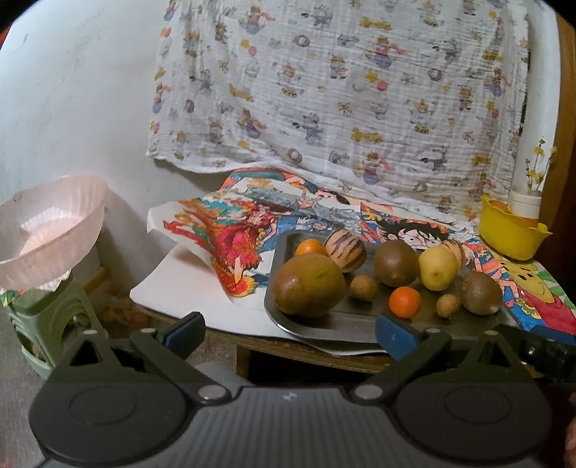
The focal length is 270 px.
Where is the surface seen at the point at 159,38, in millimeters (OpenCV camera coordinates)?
(-370, -595, 504)

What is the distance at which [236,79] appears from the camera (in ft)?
1.759

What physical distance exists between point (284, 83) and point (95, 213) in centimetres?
56.9

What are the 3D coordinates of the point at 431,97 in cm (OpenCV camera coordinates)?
(32.3, -34.8, 47.5)

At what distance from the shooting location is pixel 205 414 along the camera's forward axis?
4.9cm

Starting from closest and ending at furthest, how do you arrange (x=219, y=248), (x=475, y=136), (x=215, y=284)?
(x=215, y=284) < (x=219, y=248) < (x=475, y=136)

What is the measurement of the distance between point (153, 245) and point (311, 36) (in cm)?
77.9

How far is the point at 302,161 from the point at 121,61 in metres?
0.670

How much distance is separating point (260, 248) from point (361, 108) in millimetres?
412

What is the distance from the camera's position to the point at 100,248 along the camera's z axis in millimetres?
875

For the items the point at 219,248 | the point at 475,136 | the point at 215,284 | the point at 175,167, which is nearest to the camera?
the point at 215,284

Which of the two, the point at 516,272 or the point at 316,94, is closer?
the point at 516,272

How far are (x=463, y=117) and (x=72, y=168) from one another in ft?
4.197

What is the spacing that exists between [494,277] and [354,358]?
0.304m

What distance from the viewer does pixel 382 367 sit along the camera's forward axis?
0.198m

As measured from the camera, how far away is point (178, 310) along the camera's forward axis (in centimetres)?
21.3

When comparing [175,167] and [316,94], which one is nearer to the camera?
[316,94]

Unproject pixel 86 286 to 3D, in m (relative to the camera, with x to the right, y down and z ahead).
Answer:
(-0.797, 0.144, 0.809)

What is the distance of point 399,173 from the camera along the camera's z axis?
56.9 cm

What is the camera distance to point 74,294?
0.584m

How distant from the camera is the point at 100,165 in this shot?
71.4cm

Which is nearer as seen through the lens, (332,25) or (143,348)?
(143,348)

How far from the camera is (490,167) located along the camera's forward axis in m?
0.522
